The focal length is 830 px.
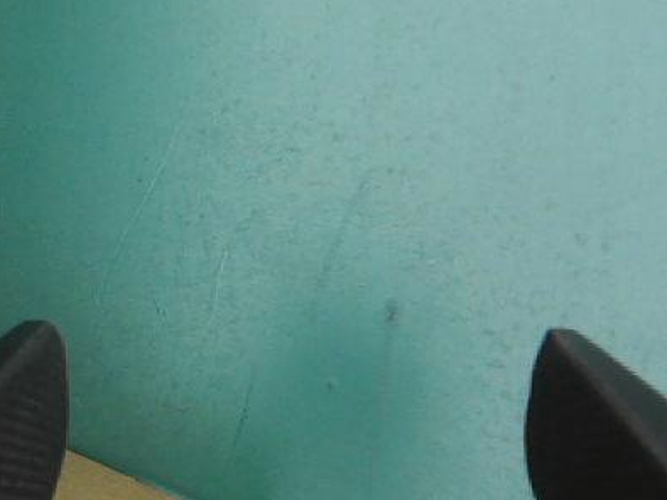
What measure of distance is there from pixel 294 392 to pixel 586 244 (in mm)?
132

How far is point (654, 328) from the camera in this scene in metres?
0.342

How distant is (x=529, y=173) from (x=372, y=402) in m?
0.114

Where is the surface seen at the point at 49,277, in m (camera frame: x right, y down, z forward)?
(-0.119, 0.012, 0.348)

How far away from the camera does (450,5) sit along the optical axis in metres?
0.359

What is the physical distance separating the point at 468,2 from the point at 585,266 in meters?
0.122

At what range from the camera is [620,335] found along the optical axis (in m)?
0.342

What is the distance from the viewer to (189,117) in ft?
1.165

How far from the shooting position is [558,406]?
11.4 centimetres

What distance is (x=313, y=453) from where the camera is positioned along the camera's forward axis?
13.34 inches

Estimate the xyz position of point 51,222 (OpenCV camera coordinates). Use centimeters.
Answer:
(-12.0, -1.2, 35.1)

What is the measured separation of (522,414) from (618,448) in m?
0.248

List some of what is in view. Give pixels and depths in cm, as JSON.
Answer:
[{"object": "teal-green cover", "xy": [426, 53], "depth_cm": 35.7}]

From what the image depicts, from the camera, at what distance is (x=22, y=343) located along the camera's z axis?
0.355 feet

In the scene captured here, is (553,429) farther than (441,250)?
No

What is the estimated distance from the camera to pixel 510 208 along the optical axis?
1.142 feet

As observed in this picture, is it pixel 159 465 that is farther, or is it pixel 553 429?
pixel 159 465

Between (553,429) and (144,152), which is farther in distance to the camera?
(144,152)
